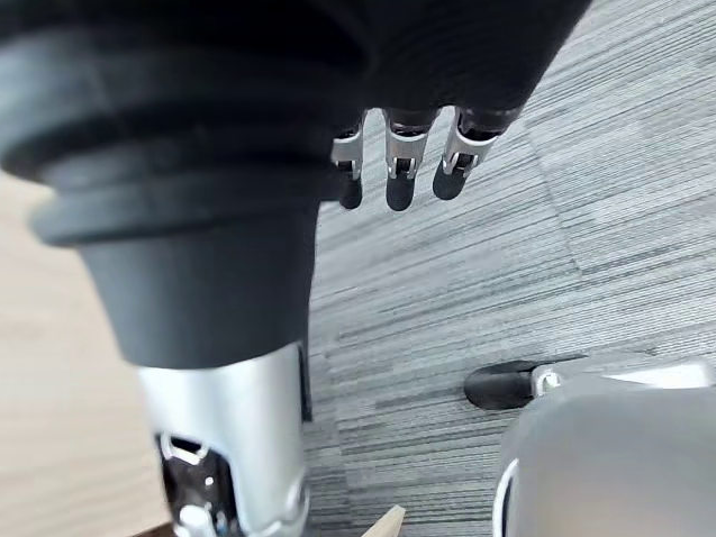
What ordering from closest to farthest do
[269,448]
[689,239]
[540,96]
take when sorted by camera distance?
[269,448] < [689,239] < [540,96]

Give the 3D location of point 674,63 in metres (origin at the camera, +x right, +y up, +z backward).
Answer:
(0.497, 0.322, -0.537)

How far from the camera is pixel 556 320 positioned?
1.715 ft

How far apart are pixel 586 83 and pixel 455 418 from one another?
0.605 meters

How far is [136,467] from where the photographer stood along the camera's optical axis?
15.61 inches

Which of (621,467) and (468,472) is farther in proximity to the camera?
(468,472)

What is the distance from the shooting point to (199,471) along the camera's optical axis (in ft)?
0.191

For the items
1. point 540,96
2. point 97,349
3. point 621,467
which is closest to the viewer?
point 621,467

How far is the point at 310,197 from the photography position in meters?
0.060

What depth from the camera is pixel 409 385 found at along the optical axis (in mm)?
596

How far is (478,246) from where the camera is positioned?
601 millimetres

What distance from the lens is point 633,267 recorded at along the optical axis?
0.498 metres

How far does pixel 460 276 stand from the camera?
60.3cm

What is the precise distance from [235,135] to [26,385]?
0.459 meters

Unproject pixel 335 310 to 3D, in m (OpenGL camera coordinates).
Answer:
(-0.048, -0.089, -0.699)

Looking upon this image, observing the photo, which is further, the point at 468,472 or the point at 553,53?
the point at 468,472

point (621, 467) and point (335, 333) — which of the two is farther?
point (335, 333)

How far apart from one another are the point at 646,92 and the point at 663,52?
0.076 metres

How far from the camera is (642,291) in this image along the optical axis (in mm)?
486

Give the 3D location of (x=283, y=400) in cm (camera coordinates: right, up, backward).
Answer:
(-1.4, -2.5, -6.3)

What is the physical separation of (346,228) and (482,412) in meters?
0.436

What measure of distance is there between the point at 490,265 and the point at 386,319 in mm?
211

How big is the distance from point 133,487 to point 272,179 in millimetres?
506
